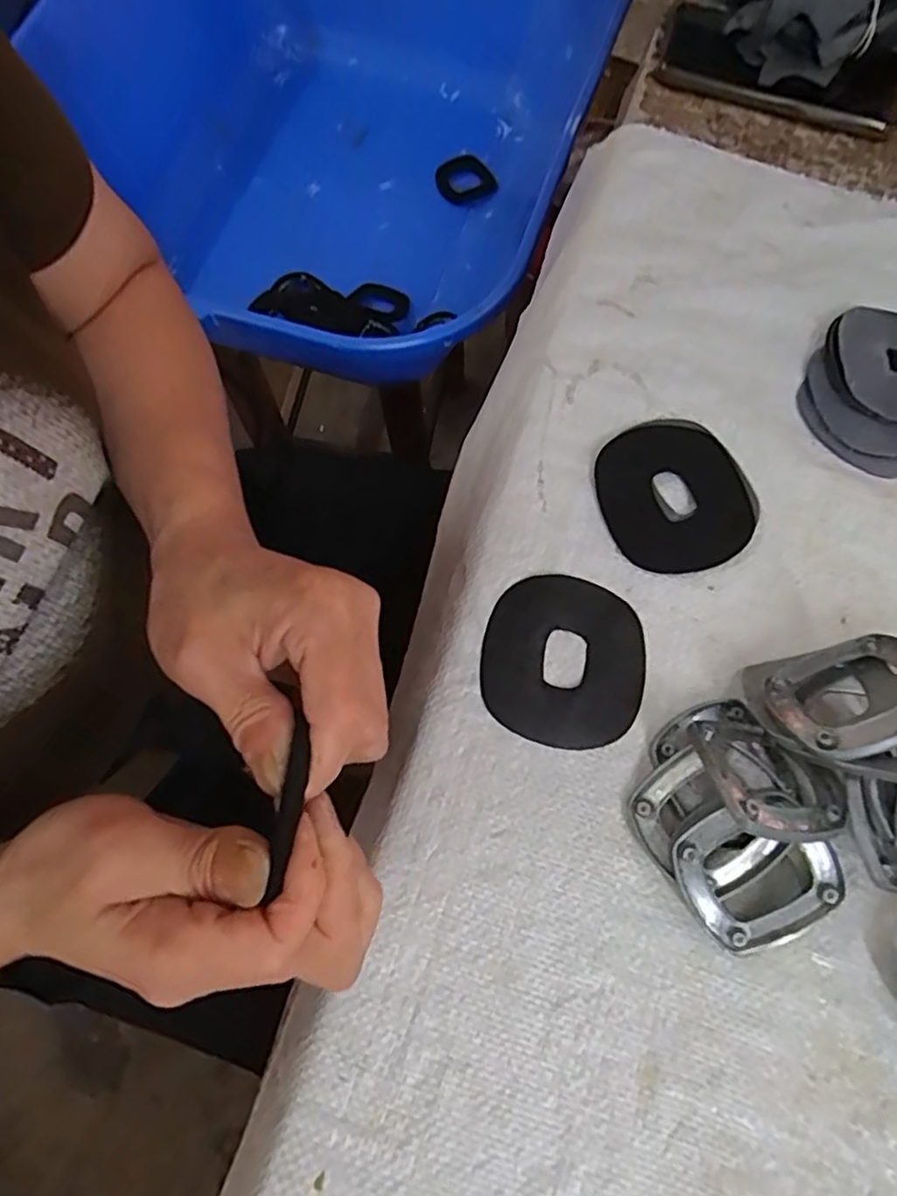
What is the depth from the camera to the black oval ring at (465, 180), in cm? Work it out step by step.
Opposite edges: (436, 189), (490, 170)
True span across the line of sight: about 6.5 cm
Span in the image = sqrt((490 - 436)^2 + (189 - 170)^2) = 57 px
Focal length: about 650 px
Distance from the camera = focal length * true span / span in the image = 650 * 6.5 / 57 = 74.1 cm
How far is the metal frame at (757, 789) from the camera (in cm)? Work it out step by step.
Opposite edges: (688, 732), (843, 828)
True span across the line of sight: about 7.6 cm
Span in the image = sqrt((843 - 688)^2 + (828 - 732)^2) = 182 px
Distance from the camera = focal length * true span / span in the image = 650 * 7.6 / 182 = 27.1 cm
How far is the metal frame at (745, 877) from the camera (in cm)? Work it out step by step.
Opposite edges: (672, 875), (843, 875)
True span across the line of sight: about 7.0 cm
Span in the image = 843 - 672 = 171 px
Distance from the camera = focal length * true span / span in the image = 650 * 7.0 / 171 = 26.6 cm
